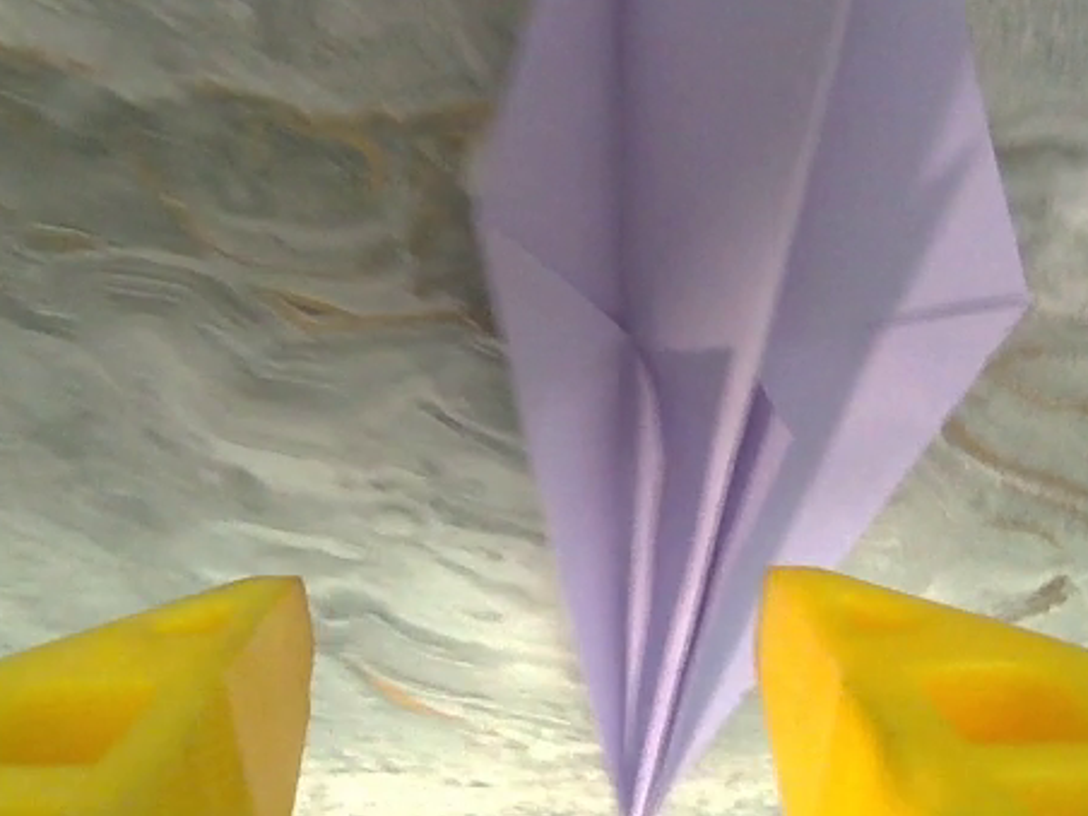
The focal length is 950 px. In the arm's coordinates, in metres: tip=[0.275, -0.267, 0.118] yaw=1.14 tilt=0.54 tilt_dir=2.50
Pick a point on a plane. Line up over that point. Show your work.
Plane: at (744, 268)
Going straight down, the gripper lands at: (468, 475)
Error right in the image ≈ 0.048 m
Error up in the image ≈ 0.041 m
Image right, in the arm's axes = (cos(yaw), sin(yaw)) = (cos(1.14), sin(1.14)) = (0.418, 0.909)
Image up, in the arm's axes = (-sin(yaw), cos(yaw)) = (-0.909, 0.418)
Move = error right * image right + error up * image up = 0.048 * (0.418, 0.909) + 0.041 * (-0.909, 0.418) = (-0.017, 0.061) m
Goal = tip + move = (0.275, -0.267) + (-0.017, 0.061) = (0.258, -0.206) m
Length of the move = sqrt((-0.017)^2 + 0.061^2) = 0.063 m
Lined up before the move (within 0.02 m)? 0.063 >= 0.02, so no
